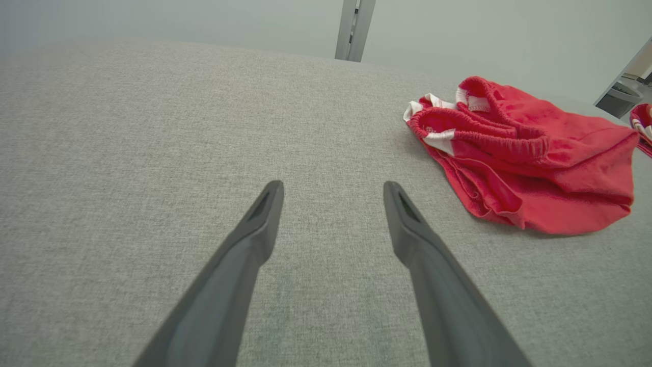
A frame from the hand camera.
Question: What is the distance between the camera and the point at (594, 340)? Reply in plain English.
Answer: Estimated at 14.8 cm.

Question: What is the distance between the camera and the point at (478, 39)? Reply in plain English.
Answer: Estimated at 68.6 cm.

Question: What is the distance between the camera and the point at (326, 165)? Reply in plain English.
Answer: Estimated at 20.3 cm.

